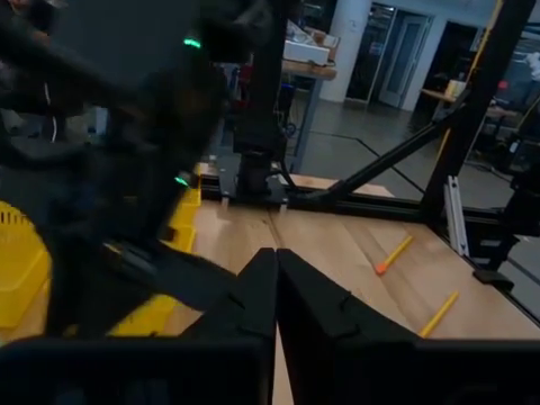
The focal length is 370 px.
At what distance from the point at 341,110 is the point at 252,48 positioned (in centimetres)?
530.5

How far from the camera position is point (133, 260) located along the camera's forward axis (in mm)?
202

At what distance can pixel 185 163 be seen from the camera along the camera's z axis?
22.3 cm

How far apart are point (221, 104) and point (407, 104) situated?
566.2cm

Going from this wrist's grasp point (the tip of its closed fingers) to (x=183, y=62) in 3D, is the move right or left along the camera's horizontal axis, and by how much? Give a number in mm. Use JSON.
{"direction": "left", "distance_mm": 43}

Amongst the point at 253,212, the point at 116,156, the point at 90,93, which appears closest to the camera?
the point at 90,93

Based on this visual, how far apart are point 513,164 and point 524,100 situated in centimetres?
84.5

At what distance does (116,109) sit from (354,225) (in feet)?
1.87

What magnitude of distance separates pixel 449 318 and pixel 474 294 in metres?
0.10

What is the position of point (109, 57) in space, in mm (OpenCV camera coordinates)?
(-70, -63, 155)

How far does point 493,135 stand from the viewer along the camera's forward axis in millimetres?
5155

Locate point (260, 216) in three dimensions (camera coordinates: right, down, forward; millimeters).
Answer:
(-18, 24, 631)

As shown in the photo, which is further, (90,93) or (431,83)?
(431,83)

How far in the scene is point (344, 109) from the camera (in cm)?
532.7

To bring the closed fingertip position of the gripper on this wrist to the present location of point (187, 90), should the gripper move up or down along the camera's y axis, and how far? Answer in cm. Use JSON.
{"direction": "up", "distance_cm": 7.8}

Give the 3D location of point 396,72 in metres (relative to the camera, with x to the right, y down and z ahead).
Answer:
(1.794, -1.852, 5.304)

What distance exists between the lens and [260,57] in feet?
1.73

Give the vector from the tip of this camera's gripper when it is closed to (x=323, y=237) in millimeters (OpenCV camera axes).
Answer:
(84, 39, 501)

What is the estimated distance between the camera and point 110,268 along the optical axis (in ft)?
0.69

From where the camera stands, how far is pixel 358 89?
17.751ft

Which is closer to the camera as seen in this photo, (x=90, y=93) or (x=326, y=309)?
(x=326, y=309)

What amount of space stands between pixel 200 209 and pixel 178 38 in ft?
1.53

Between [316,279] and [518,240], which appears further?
[518,240]

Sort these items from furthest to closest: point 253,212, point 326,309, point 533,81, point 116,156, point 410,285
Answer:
point 533,81, point 253,212, point 410,285, point 116,156, point 326,309

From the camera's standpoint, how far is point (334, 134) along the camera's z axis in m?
4.40

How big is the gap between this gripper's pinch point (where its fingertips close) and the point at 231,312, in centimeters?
4.4

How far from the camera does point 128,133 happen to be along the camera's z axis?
0.588ft
